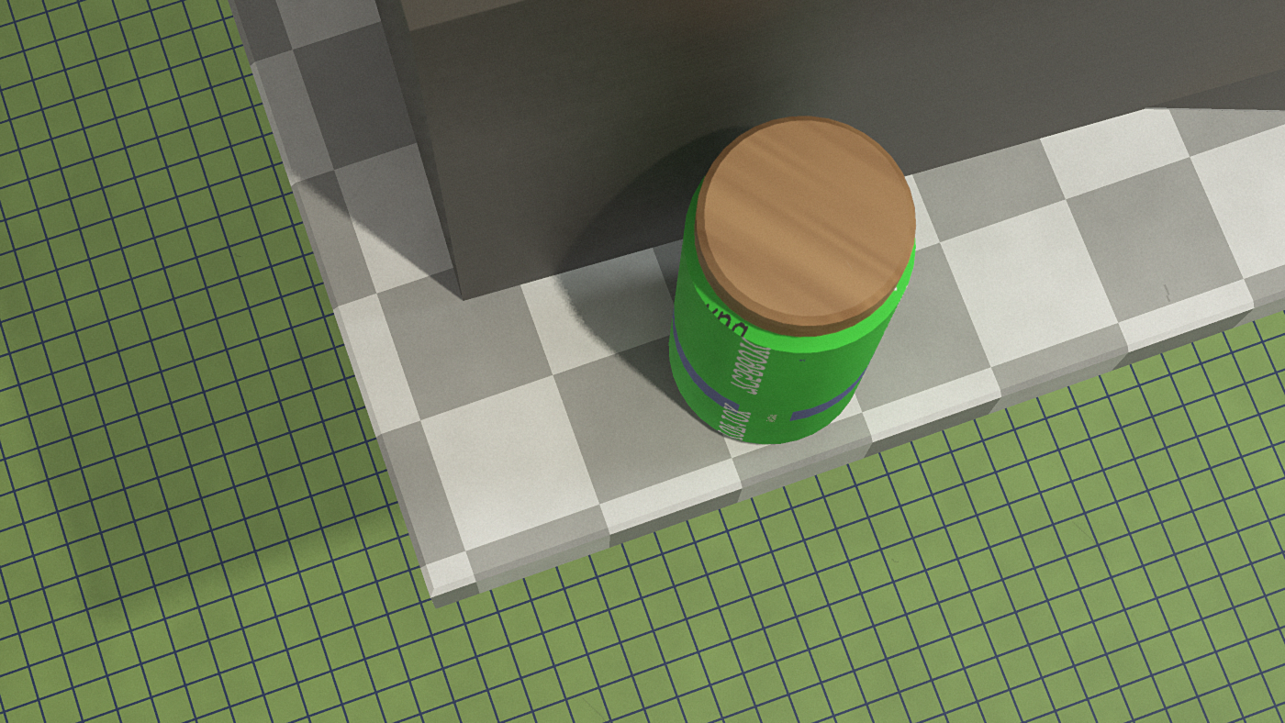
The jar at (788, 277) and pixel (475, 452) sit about 16.5 centimeters from each other.
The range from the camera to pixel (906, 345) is 71.3 centimeters.
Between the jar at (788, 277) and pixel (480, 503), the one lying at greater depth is pixel (480, 503).
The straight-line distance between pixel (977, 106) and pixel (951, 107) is 1.1 centimeters.
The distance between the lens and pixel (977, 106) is 67.9 centimeters.
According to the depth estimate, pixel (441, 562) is 69.2 centimeters from the camera.
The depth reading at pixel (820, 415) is 67.2 centimeters.
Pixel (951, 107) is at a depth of 67.2 centimeters.
